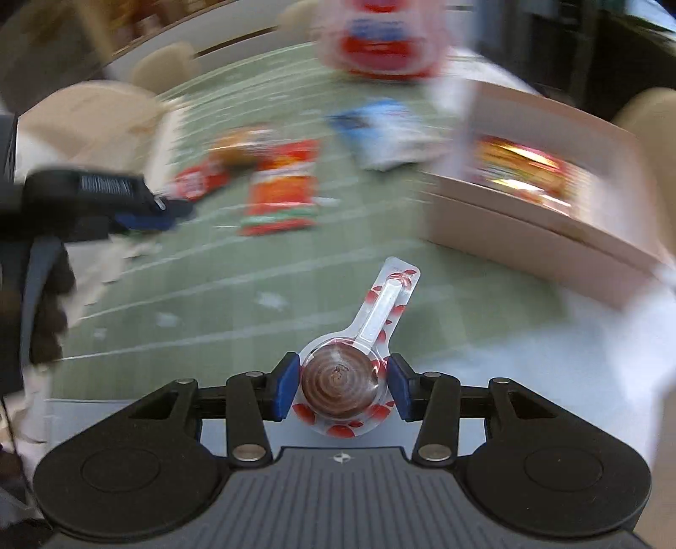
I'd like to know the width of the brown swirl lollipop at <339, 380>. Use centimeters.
Roughly 3.2 centimeters.

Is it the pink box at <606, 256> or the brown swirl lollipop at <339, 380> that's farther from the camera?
The pink box is more distant.

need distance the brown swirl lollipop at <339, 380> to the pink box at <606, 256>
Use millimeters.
~192 millimeters

